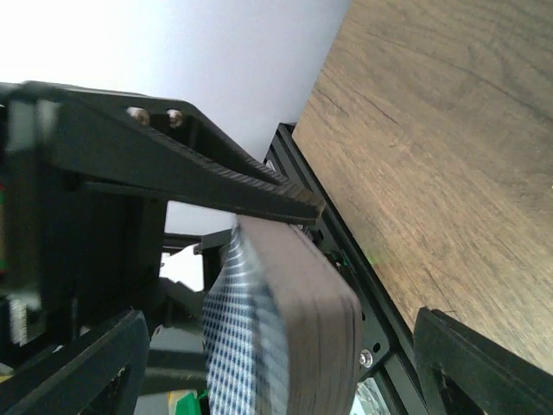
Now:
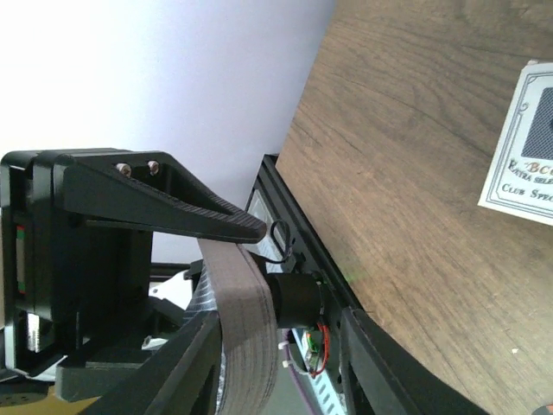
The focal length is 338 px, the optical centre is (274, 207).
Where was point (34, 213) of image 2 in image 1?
[15, 169]
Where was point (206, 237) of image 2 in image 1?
[248, 213]
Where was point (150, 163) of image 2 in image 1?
[171, 112]
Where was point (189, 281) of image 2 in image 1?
[199, 256]
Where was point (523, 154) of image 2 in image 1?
out of view
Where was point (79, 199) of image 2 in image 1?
[75, 149]
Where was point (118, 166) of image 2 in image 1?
[130, 110]
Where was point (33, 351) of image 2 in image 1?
[17, 344]
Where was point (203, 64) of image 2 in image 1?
[219, 16]
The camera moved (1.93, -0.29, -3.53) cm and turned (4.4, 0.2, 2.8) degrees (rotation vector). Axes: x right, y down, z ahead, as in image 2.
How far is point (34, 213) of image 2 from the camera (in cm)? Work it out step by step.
Match in image 1: (15, 169)
Lens distortion: small
Without the rotation = (15, 169) rotated by (-4.4, -0.2, -2.8) degrees = (13, 208)
Shift in x = 13 - 34 = -21 px
Pixels from centre = 13 - 274 = -261 px
Depth = (focal length × move right - pixels from centre × move ahead) / shift = (338 × 1.93 - (-261) × (-3.53)) / (-21) = (652.34 - 921.33) / (-21) = -268.99 / (-21) = 12.8 cm
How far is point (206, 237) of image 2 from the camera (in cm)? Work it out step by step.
Match in image 1: (248, 213)
Lens distortion: small
Without the rotation = (248, 213) rotated by (-4.4, -0.2, -2.8) degrees = (248, 240)
Shift in x = 248 - 206 = 42 px
Pixels from centre = 248 - 274 = -26 px
Depth = (focal length × move right - pixels from centre × move ahead) / shift = (338 × 1.93 - (-26) × (-3.53)) / 42 = (652.34 - 91.78) / 42 = 560.56 / 42 = 13.3 cm
